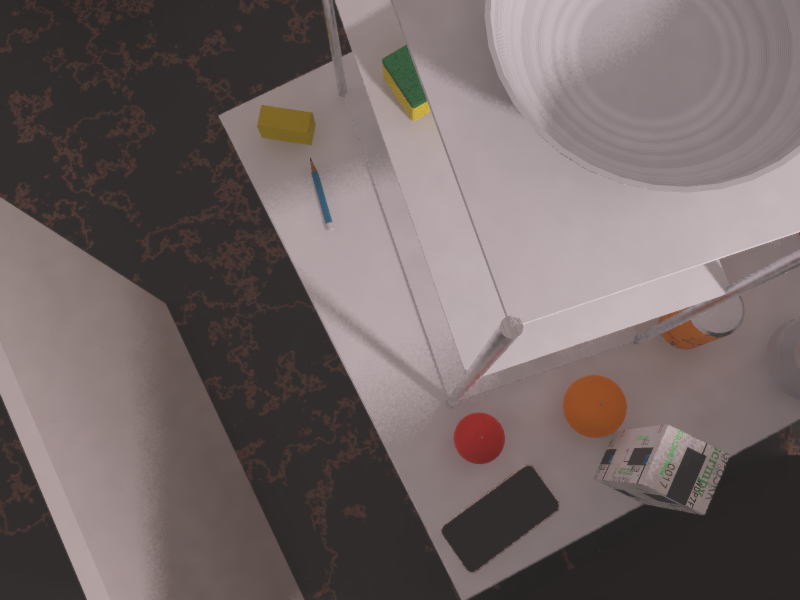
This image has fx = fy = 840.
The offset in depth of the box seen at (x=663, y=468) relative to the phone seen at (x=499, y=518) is -7.8 in.
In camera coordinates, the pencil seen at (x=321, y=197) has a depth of 43.9 in.
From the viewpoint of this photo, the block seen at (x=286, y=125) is 43.3 in away.
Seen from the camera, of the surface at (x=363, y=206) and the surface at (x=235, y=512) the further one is the surface at (x=235, y=512).
